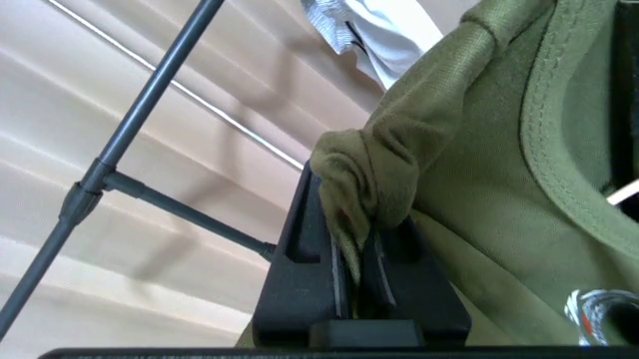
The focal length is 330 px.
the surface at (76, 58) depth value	21.1 inches
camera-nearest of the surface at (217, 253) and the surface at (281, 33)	the surface at (281, 33)
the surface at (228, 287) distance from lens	32.2 inches
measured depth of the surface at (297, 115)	30.2 inches
